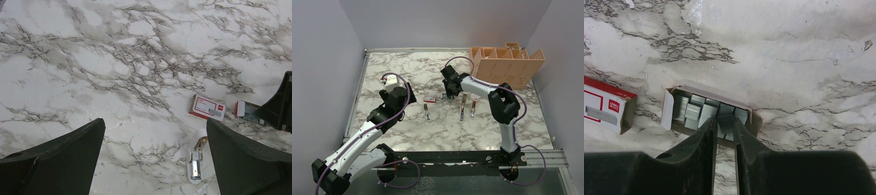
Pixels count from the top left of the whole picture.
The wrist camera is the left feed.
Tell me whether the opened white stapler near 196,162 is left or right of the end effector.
Right, as far as I can tell.
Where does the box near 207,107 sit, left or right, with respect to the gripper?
Right.
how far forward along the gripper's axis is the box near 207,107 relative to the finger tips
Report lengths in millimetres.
Close to 132 mm.
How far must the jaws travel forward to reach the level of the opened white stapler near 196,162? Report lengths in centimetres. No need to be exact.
It's 3 cm.
